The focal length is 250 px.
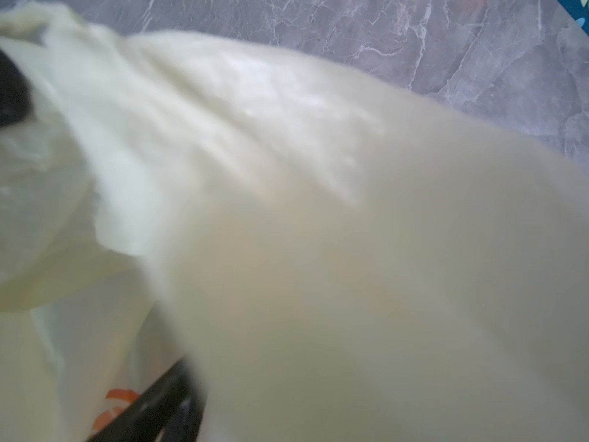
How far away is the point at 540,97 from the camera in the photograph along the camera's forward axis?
209mm

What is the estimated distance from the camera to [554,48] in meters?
0.23

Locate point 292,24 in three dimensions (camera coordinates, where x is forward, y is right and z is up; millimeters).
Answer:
(225, -1, 170)

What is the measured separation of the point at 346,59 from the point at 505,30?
184 mm

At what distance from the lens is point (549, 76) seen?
0.712 feet

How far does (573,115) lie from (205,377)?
0.34 m

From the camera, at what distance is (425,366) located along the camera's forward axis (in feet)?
0.41

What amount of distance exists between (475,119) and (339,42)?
137 mm

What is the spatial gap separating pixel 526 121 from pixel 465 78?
65mm

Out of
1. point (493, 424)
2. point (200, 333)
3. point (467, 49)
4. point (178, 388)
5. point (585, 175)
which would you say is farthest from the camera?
point (467, 49)

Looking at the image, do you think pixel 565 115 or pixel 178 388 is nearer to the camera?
pixel 178 388

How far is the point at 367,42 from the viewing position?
22.1 centimetres

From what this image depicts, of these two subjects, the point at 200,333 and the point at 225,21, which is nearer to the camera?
the point at 200,333

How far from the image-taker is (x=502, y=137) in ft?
0.63

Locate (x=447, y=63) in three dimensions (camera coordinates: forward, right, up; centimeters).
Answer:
(21.7, 14.4, 14.0)

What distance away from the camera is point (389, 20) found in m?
0.23

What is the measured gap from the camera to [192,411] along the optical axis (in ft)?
0.29

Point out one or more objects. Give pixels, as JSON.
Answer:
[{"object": "blurred bag", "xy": [333, 230]}]
